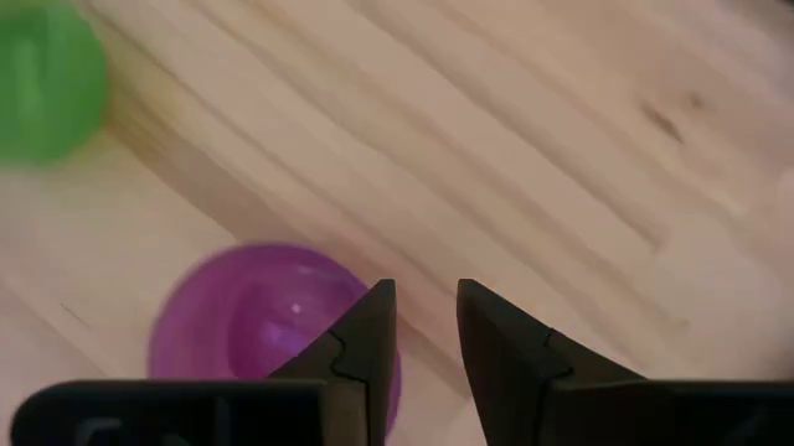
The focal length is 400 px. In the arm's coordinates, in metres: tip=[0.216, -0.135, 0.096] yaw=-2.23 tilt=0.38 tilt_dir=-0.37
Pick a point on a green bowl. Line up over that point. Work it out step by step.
Green bowl: at (53, 66)
Going straight down, the gripper lands at: (436, 260)
Error right in the image ≈ -0.230 m
Error up in the image ≈ 0.114 m
Image right, in the arm's axes = (cos(yaw), sin(yaw)) = (cos(-2.23), sin(-2.23)) = (-0.612, -0.790)
Image up, in the arm's axes = (-sin(yaw), cos(yaw)) = (0.790, -0.612)
Move = error right × image right + error up × image up = -0.230 × (-0.612, -0.790) + 0.114 × (0.790, -0.612) = (0.231, 0.112) m
Goal = tip + move = (0.216, -0.135) + (0.231, 0.112) = (0.447, -0.023) m
Length of the move = √(0.231² + 0.112²) = 0.257 m
Lined up before moving (within 0.02 m)? 0.257 ≥ 0.02, so no
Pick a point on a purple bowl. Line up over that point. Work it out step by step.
Purple bowl: at (263, 297)
Going straight down, the gripper lands at: (436, 260)
Error right in the image ≈ -0.098 m
Error up in the image ≈ -0.023 m
Image right, in the arm's axes = (cos(yaw), sin(yaw)) = (cos(-2.23), sin(-2.23)) = (-0.612, -0.790)
Image up, in the arm's axes = (-sin(yaw), cos(yaw)) = (0.790, -0.612)
Move = error right × image right + error up × image up = -0.098 × (-0.612, -0.790) + (-0.023) × (0.790, -0.612) = (0.042, 0.091) m
Goal = tip + move = (0.216, -0.135) + (0.042, 0.091) = (0.258, -0.044) m
Length of the move = √(0.042² + 0.091²) = 0.100 m
Lined up before moving (within 0.02 m)? 0.100 ≥ 0.02, so no
